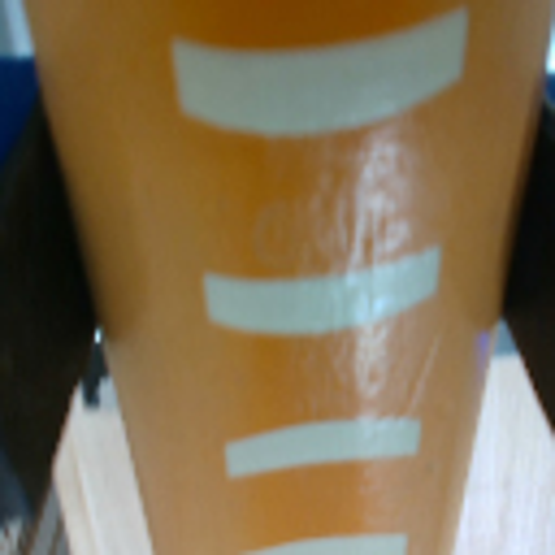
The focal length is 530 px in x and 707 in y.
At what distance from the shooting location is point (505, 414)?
0.332 metres
